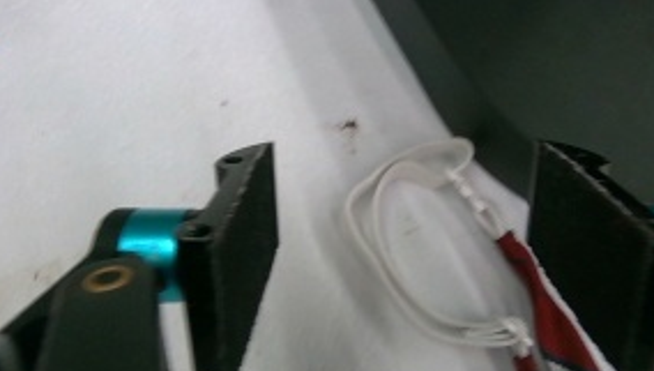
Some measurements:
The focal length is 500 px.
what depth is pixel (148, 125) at Maybe 17.0 cm.
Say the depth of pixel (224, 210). 7.8 cm from the camera.
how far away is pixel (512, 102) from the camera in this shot Around 17.4 cm.
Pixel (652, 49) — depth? Somewhere near 18.4 cm.
